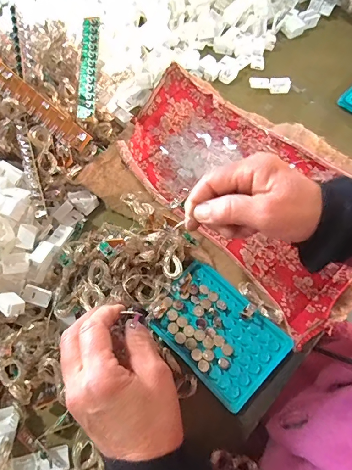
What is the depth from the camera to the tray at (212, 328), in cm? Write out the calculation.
Edges: (169, 292), (267, 378)
Real size across the view ~ 13.4 cm
Apparent size = sqrt((267 - 169)**2 + (378 - 292)**2) = 130 px
Focal length ~ 350 px
Depth = focal length * real size / apparent size = 350 * 13.4 / 130 = 36.1 cm
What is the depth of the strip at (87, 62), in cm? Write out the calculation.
Edges: (91, 17), (85, 119)
Real size across the view ~ 12.2 cm
Apparent size = sqrt((91 - 85)**2 + (119 - 17)**2) = 102 px
Depth = focal length * real size / apparent size = 350 * 12.2 / 102 = 41.9 cm
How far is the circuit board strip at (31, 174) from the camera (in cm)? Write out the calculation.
Edges: (19, 120), (41, 218)
Real size across the view ~ 10.8 cm
Apparent size = sqrt((41 - 19)**2 + (218 - 120)**2) = 100 px
Depth = focal length * real size / apparent size = 350 * 10.8 / 100 = 37.8 cm
